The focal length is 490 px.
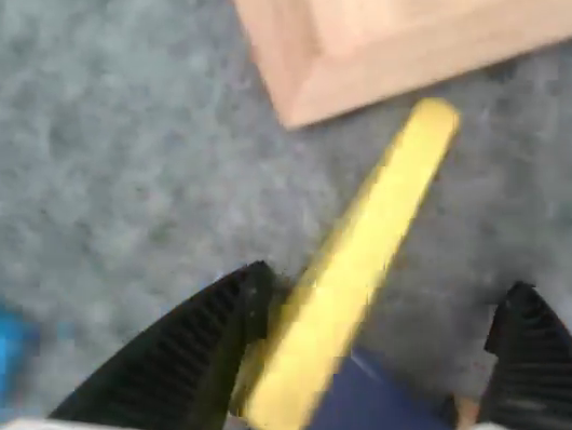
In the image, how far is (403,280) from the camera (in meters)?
0.120

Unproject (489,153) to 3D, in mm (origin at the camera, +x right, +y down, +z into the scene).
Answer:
(43, -13, 105)

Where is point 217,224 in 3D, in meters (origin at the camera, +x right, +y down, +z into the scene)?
(-0.015, 0.002, 0.109)

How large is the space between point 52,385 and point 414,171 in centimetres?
10.6

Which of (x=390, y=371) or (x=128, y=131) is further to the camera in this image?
(x=390, y=371)

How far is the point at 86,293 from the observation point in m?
0.116

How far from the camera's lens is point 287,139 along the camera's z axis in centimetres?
10.0

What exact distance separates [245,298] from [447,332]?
5.7cm

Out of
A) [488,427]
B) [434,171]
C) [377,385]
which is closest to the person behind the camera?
[488,427]

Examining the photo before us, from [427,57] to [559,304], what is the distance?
0.251ft

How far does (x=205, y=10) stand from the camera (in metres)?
0.088

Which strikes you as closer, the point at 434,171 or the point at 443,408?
the point at 434,171

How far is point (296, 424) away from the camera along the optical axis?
0.302 ft

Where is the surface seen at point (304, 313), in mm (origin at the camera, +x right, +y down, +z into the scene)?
(4, 19, 94)

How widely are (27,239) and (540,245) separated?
0.383ft

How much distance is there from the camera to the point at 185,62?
9.2cm

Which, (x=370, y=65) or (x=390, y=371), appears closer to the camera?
(x=370, y=65)

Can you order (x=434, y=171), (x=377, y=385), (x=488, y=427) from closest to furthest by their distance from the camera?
(x=488, y=427) < (x=434, y=171) < (x=377, y=385)

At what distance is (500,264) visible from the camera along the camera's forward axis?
0.390ft

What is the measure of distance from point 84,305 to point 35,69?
0.056 meters

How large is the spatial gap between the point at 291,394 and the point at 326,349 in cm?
1.0

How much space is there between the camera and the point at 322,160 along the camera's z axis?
4.05 inches

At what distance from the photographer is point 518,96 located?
3.91 inches
